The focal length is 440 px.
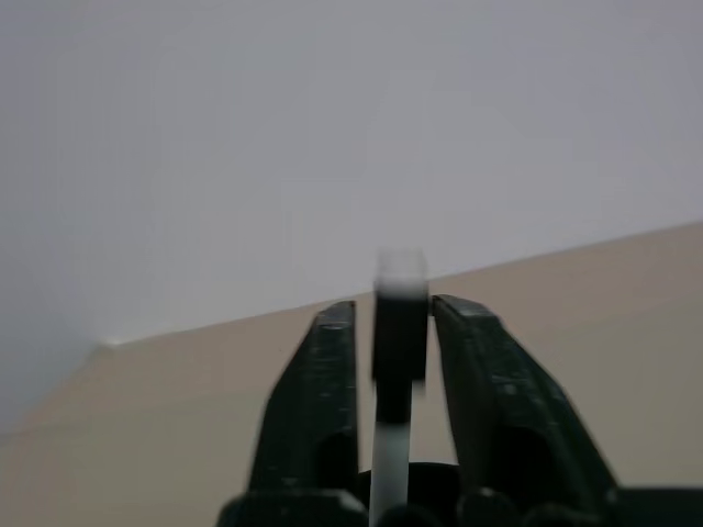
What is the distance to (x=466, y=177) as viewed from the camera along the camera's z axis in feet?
1.874

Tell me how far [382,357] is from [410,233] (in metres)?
0.507

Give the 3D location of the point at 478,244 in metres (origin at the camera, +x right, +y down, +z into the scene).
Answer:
(0.176, -0.029, 0.603)

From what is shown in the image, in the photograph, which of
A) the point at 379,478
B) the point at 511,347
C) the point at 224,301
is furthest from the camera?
the point at 224,301

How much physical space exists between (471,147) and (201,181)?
1.167 ft

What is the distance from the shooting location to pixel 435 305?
10.2 cm

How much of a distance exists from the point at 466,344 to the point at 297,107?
1.693 feet

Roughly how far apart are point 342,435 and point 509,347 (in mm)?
33

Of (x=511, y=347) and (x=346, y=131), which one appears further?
(x=346, y=131)

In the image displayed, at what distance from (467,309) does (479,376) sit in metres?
0.024

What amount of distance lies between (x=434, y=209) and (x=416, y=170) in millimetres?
57

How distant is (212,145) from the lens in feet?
1.825

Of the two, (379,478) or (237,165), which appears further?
(237,165)

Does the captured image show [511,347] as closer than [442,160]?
Yes

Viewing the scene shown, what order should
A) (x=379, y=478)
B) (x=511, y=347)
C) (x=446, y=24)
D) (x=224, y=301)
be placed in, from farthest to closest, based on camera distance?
(x=224, y=301) > (x=446, y=24) > (x=379, y=478) > (x=511, y=347)

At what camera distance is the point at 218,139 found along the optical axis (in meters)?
0.553

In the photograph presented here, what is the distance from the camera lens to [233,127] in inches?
21.60

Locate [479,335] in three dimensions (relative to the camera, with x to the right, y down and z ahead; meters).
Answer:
(0.023, 0.013, 0.080)

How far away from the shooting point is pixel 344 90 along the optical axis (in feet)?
1.752

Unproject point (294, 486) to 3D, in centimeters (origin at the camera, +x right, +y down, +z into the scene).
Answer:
(-0.7, 2.9, 5.7)

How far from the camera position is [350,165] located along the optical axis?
56.6 cm

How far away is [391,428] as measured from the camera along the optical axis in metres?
0.102

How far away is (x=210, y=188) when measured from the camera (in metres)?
0.575
